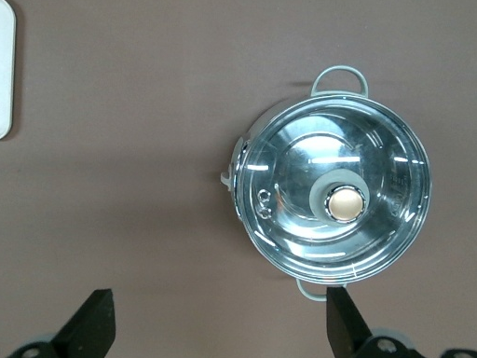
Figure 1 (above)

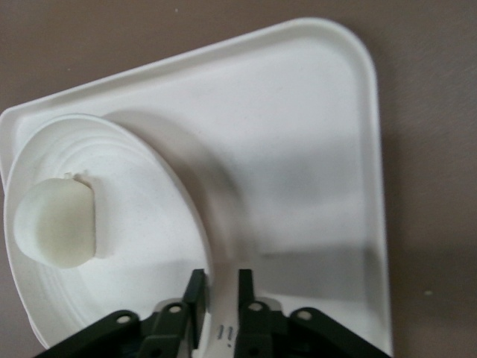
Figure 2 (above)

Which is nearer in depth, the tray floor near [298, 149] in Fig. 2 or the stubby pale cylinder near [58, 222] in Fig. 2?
tray floor
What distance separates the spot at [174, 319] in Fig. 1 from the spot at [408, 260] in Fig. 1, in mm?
410
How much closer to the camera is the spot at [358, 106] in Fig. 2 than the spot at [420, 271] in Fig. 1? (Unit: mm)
474
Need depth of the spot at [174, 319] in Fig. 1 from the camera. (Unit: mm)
632
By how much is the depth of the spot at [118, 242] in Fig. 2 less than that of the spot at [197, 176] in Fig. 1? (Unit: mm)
370
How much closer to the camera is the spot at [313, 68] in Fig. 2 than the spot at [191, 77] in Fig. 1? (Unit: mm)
412
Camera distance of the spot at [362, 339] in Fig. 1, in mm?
115
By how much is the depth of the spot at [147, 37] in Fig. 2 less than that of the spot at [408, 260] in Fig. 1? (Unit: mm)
419
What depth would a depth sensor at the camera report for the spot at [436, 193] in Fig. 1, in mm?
579
